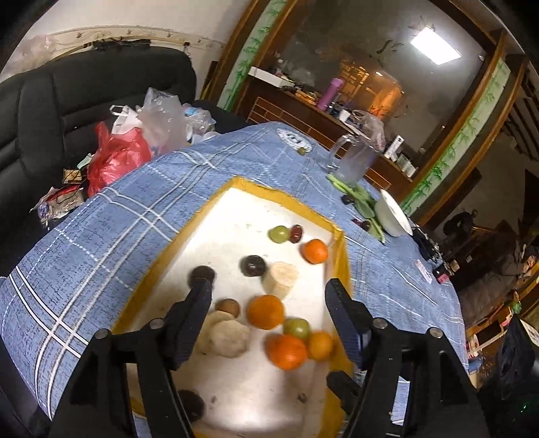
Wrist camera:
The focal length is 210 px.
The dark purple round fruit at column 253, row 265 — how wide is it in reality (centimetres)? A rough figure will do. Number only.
3
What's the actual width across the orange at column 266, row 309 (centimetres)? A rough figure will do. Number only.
4
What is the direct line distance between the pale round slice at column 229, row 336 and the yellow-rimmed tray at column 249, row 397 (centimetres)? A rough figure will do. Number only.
7
